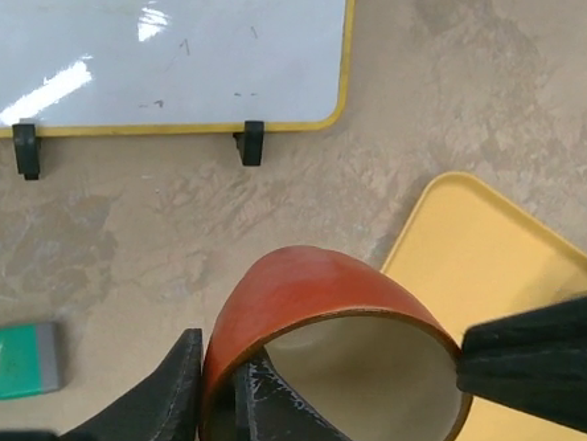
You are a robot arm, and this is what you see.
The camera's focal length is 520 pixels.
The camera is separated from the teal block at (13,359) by twenty-nine centimetres.
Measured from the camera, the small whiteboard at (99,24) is thirty-one centimetres away.
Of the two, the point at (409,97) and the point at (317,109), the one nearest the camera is the point at (317,109).
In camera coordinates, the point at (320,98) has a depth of thirty-seven centimetres.
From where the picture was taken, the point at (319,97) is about thirty-seven centimetres away.
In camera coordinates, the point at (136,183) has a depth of thirty-six centimetres.
